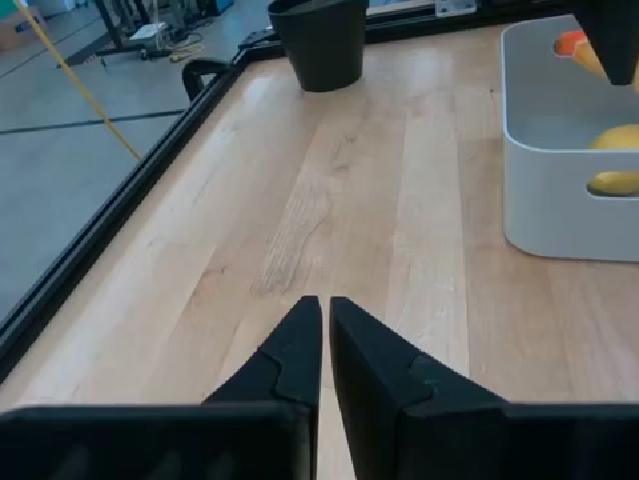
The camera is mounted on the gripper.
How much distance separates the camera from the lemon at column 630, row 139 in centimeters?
28.9
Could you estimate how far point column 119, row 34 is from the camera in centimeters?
364.8
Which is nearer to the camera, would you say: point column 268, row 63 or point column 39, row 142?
point column 268, row 63
